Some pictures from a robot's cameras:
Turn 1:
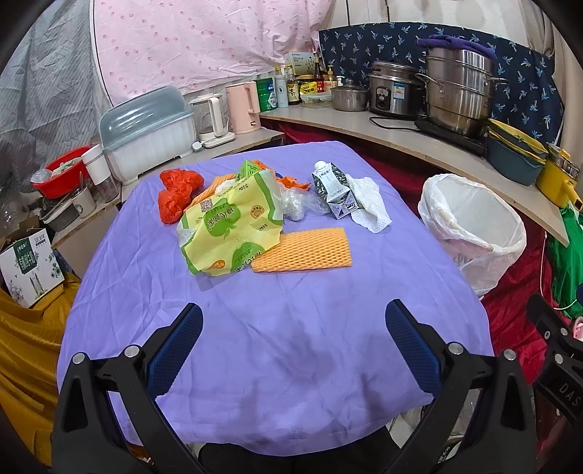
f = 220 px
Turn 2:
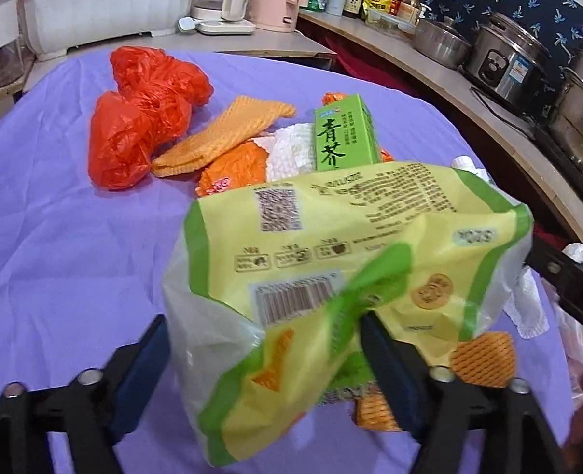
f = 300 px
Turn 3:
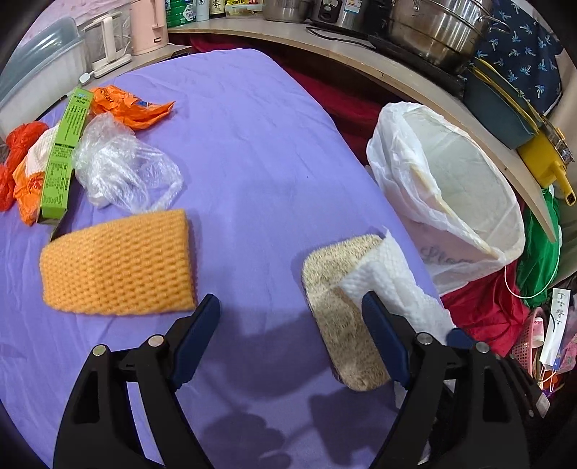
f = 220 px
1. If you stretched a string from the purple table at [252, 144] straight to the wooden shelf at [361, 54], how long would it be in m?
0.392 m.
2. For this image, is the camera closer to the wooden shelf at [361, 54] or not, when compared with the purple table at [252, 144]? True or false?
False.
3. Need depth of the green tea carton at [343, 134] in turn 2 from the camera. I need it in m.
0.200 m.
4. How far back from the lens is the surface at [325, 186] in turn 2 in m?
0.124 m.
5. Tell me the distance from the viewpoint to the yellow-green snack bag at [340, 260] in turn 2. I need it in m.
0.097 m.
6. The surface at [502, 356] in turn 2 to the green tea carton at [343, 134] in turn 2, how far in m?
0.200 m.
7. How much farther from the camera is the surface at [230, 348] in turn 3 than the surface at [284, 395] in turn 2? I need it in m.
0.034 m.
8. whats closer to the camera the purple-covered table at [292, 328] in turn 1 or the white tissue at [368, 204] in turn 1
The purple-covered table.
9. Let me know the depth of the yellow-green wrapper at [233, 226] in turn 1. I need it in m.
0.291 m.
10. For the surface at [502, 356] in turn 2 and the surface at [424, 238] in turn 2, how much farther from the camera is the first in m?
0.067 m.
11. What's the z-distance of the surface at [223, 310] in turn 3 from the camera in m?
0.121 m.
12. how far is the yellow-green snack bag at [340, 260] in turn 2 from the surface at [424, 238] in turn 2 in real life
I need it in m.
0.031 m.
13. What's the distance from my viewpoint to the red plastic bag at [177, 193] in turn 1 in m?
0.398 m.
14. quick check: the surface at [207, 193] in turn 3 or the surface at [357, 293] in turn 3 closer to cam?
The surface at [357, 293] in turn 3.
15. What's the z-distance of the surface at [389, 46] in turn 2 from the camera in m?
0.632 m.
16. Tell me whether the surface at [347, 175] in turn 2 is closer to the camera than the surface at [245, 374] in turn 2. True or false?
False.
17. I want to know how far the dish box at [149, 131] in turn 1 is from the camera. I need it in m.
0.626 m.
